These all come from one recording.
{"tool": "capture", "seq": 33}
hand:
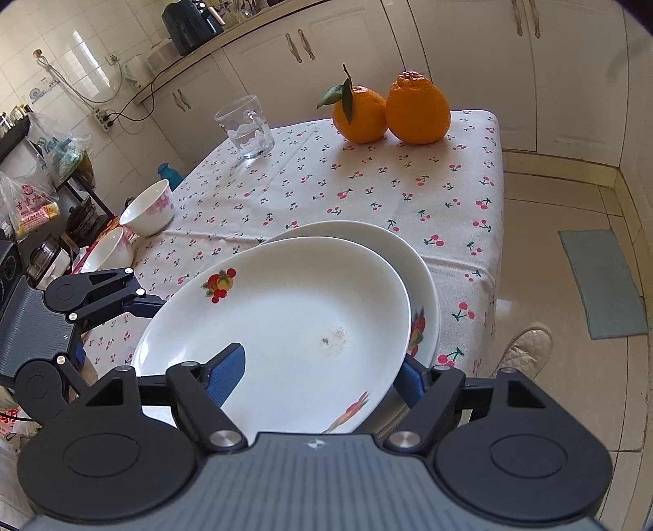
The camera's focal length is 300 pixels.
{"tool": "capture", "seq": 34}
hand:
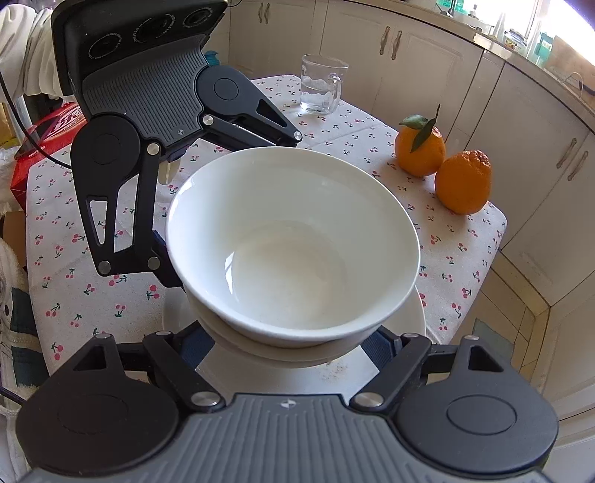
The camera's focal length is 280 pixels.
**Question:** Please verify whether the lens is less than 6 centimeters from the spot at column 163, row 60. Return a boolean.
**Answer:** False

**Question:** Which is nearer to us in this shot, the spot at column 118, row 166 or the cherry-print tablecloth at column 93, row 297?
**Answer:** The spot at column 118, row 166

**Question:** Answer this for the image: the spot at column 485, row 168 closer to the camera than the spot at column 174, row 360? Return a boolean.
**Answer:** False

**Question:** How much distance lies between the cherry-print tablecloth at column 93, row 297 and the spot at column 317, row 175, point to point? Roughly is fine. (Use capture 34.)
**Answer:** 22 centimeters

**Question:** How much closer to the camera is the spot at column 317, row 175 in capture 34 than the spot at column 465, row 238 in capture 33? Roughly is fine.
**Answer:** 9 centimeters

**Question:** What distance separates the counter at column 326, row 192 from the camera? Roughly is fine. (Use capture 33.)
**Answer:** 34 centimeters

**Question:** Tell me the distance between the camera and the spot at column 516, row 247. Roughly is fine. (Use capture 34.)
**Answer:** 85 centimeters

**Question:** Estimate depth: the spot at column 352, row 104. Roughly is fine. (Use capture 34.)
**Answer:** 115 centimeters

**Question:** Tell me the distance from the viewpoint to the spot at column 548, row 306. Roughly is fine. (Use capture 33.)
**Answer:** 64 centimeters

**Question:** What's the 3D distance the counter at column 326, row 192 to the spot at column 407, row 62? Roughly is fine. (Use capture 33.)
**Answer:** 86 centimeters

